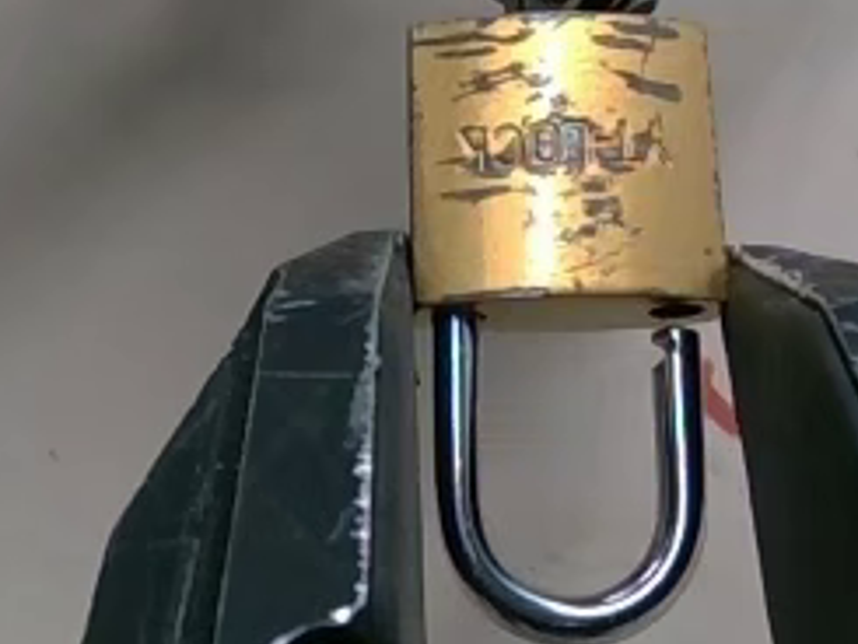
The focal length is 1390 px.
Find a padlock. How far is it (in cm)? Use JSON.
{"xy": [565, 124], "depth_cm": 10.2}
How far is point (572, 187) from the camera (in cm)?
10.1
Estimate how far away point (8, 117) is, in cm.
21.2
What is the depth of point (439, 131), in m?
0.105
